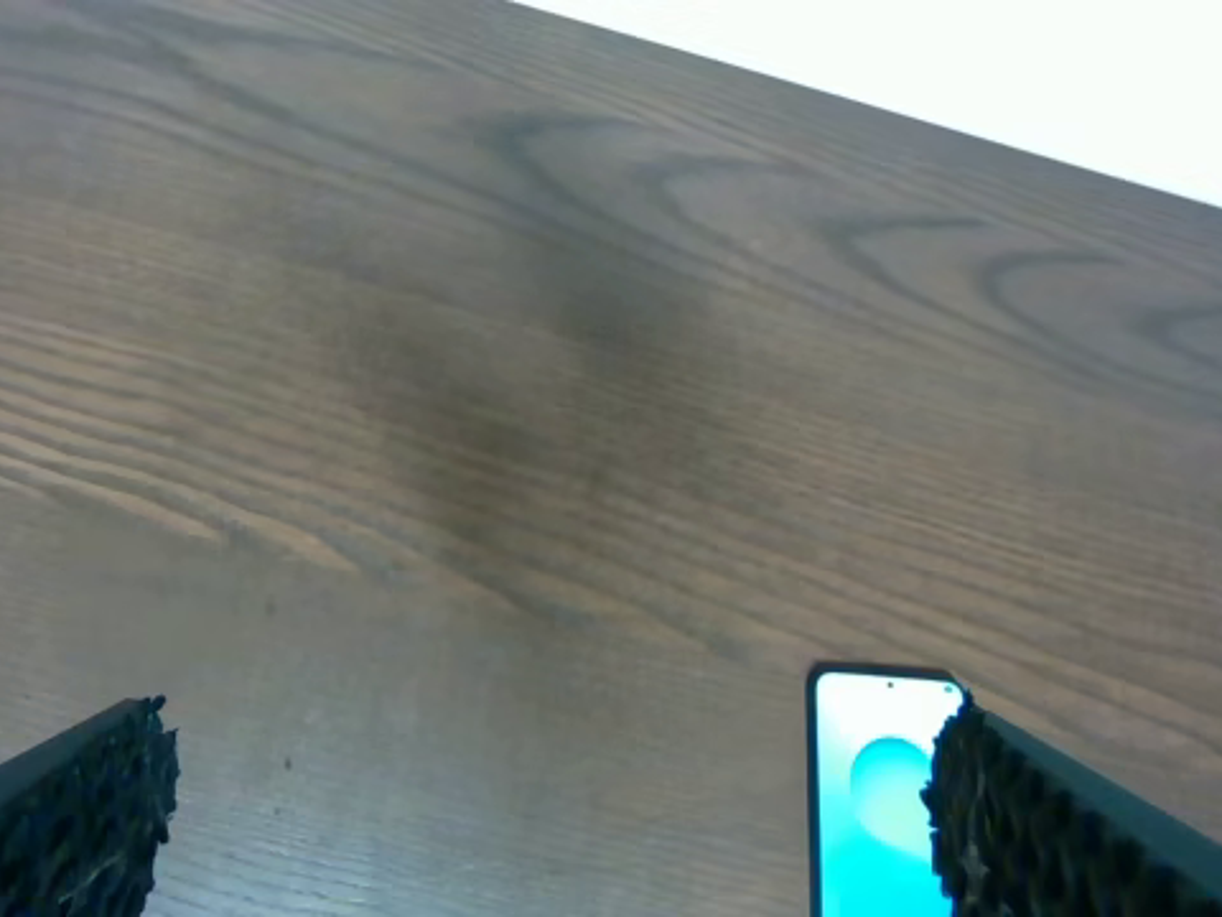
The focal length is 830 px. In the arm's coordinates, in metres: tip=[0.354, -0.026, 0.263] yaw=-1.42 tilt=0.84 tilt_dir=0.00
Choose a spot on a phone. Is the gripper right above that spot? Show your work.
Phone: pixel (879, 704)
Going straight down, the gripper lands at: (443, 769)
Gap right in the image ~ 0.195 m
Gap up in the image ~ 0.030 m
Image right, in the arm's axes = (cos(yaw), sin(yaw)) = (cos(-1.42), sin(-1.42)) = (0.150, -0.989)
Image up, in the arm's axes = (-sin(yaw), cos(yaw)) = (0.989, 0.150)
Move = gap right * image right + gap up * image up = 0.195 * (0.150, -0.989) + 0.030 * (0.989, 0.150) = (0.059, -0.188) m
Target = tip + move = (0.354, -0.026) + (0.059, -0.188) = (0.413, -0.214) m
Length of the move = sqrt(0.059**2 + (-0.188)**2) = 0.197 m
Lined up (within 0.02 m)? 0.197 >= 0.02, so no
